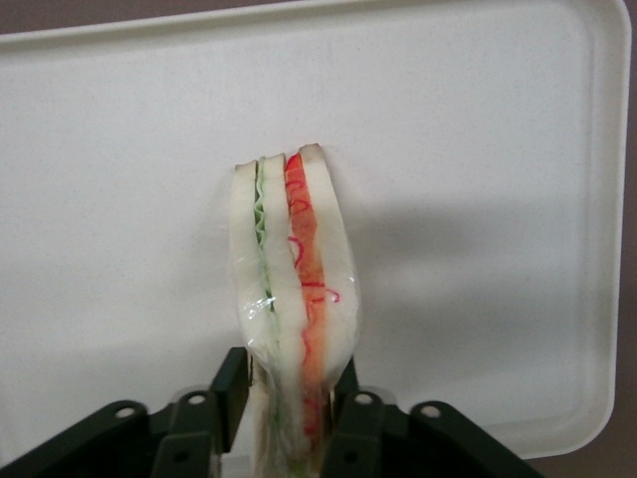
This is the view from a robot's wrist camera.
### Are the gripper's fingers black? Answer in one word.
Yes

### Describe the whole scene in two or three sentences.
A black two-fingered gripper reaches in from the bottom of the view, with a sandwich in clear wrapping between its fingers. The sandwich has white layers with green and red-orange fillings showing along its edge. Behind it is an otherwise empty off-white tray with rounded corners, on a brownish surface.

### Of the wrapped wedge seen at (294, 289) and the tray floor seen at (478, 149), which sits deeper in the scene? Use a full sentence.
Out of the wrapped wedge seen at (294, 289) and the tray floor seen at (478, 149), the one further from the camera is the tray floor.

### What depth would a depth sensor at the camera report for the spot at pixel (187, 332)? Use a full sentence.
The camera is separated from the spot at pixel (187, 332) by 0.222 m.

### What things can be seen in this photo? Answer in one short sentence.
A wrapped sandwich, a pale tray, a brownish surface and black gripper fingers are in view.

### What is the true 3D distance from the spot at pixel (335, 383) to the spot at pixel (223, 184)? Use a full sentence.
From the spot at pixel (335, 383) to the spot at pixel (223, 184) it is 0.123 m.

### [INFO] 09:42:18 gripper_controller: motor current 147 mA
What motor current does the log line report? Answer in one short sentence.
The log line reports a motor current of 147 mA.

